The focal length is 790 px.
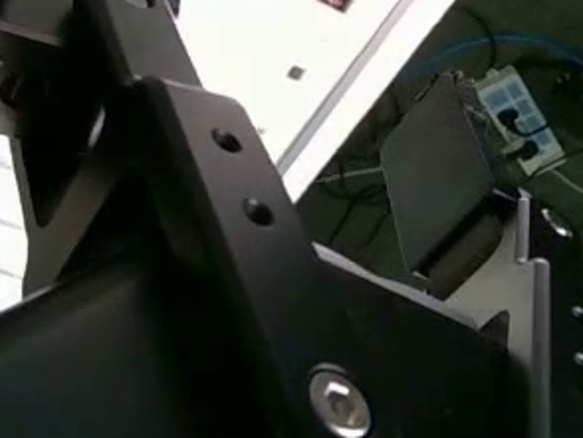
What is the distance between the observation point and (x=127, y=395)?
6.9 cm

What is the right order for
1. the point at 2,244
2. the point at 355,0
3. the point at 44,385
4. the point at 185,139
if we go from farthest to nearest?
the point at 2,244
the point at 355,0
the point at 185,139
the point at 44,385

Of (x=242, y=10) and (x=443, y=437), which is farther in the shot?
(x=242, y=10)

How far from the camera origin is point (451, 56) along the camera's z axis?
50.99 inches

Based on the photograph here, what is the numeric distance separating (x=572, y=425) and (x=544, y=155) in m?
1.406

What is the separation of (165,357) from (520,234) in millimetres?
68

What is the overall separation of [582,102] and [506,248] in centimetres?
131.9

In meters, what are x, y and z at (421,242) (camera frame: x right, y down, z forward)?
(0.022, 0.004, 0.139)

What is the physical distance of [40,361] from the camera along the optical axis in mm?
67

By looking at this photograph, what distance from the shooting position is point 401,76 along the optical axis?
52.23 inches

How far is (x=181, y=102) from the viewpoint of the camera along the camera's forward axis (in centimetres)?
9.1

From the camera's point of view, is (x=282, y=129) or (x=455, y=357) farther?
(x=282, y=129)

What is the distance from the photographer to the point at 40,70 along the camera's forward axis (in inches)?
4.02

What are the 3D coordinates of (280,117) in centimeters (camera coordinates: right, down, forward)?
(-0.5, -4.9, 37.7)

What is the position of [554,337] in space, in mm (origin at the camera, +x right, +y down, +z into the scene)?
(31, 14, 97)

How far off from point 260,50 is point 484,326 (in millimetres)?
261

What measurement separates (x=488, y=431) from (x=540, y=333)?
0.015m

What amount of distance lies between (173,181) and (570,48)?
1.317 meters

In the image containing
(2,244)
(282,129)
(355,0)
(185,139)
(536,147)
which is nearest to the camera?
(185,139)

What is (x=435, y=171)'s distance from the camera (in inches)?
5.71

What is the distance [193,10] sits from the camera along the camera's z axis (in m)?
0.337

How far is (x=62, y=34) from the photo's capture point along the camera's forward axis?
10.3 cm
